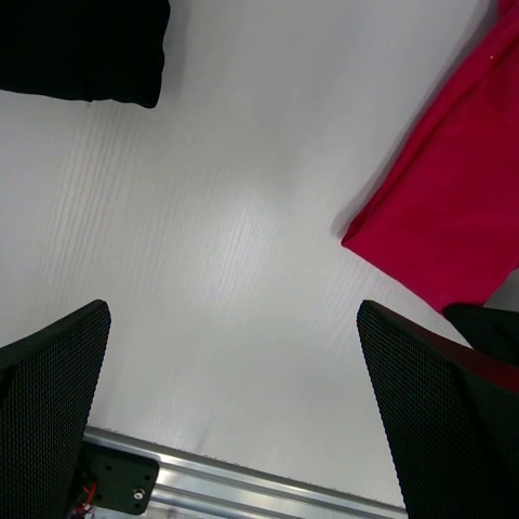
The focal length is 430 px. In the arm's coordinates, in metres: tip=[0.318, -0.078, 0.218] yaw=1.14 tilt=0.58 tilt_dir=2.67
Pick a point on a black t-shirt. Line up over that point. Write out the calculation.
Black t-shirt: pixel (36, 49)
Spot straight below the gripper: (228, 209)
Error right in the picture ≈ -0.115 m
Error up in the picture ≈ 0.108 m
Picture right, in the arm's axes = (cos(yaw), sin(yaw)) = (cos(1.14), sin(1.14)) = (0.418, 0.909)
Picture up, in the arm's axes = (-sin(yaw), cos(yaw)) = (-0.909, 0.418)
Move = error right * picture right + error up * picture up = -0.115 * (0.418, 0.909) + 0.108 * (-0.909, 0.418) = (-0.146, -0.059) m
Goal = tip + move = (0.318, -0.078) + (-0.146, -0.059) = (0.172, -0.137) m
Distance to move = sqrt((-0.146)^2 + (-0.059)^2) = 0.157 m
Lined up already (within 0.02 m)? 0.157 >= 0.02, so no
